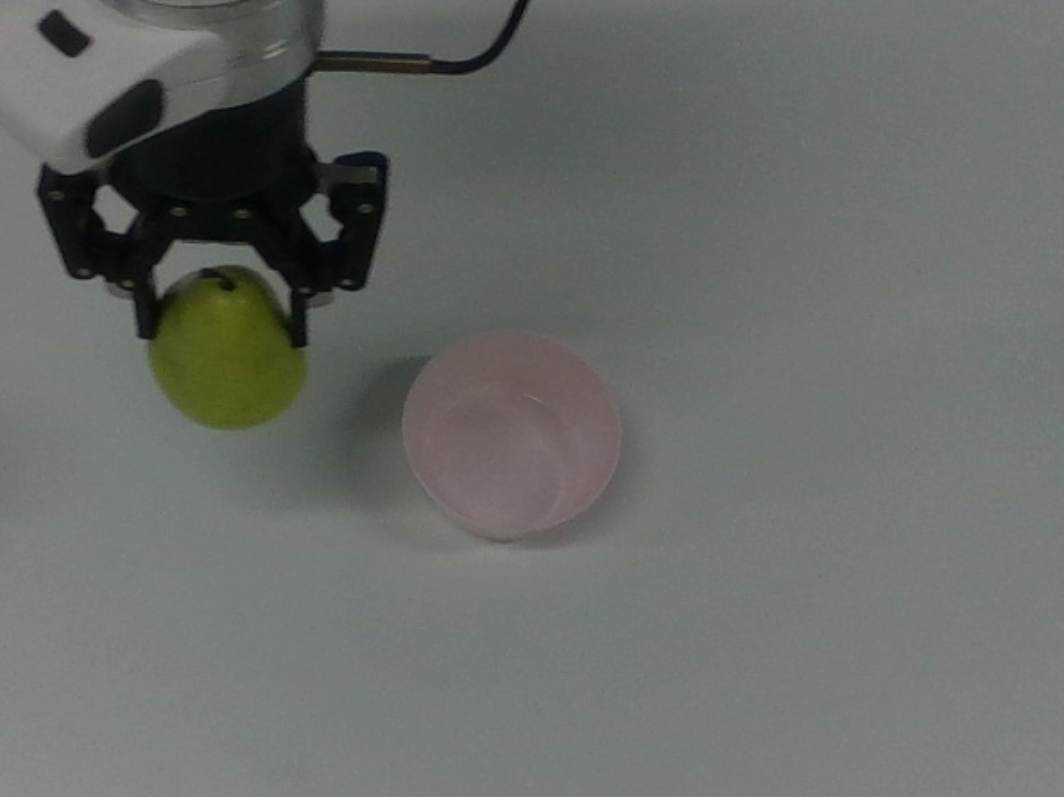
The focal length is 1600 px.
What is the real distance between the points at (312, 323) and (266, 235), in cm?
7.2
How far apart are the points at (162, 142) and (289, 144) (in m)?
0.051
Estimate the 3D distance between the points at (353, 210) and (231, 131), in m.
0.080
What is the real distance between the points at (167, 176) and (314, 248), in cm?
10.7
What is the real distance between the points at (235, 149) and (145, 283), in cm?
12.8
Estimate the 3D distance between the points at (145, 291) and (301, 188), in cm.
10.2
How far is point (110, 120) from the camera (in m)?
0.528
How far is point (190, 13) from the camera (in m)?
0.521
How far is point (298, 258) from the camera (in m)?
0.667
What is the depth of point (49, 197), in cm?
64.1
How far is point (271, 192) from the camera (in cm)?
63.5
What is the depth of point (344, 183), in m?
0.639
